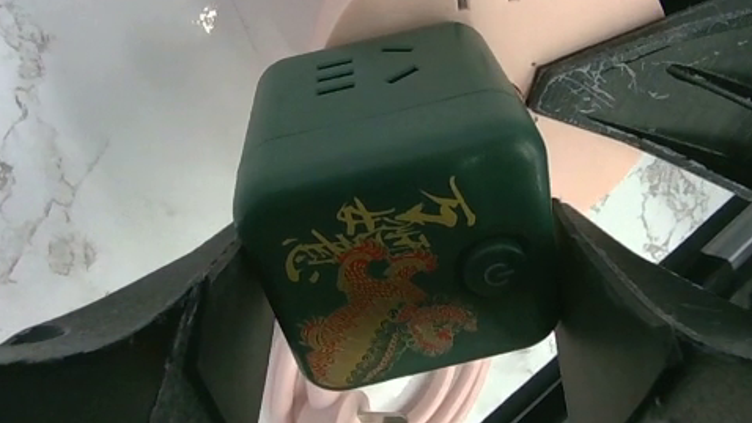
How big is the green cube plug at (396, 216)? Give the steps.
Actual size: about 7.3 cm
Opposite edges: (356, 43), (432, 370)
Size in the image = sqrt((432 - 356)^2 + (370 - 43)^2) = 336 px
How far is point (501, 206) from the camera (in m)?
0.11
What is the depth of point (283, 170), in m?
0.10
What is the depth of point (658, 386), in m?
0.08
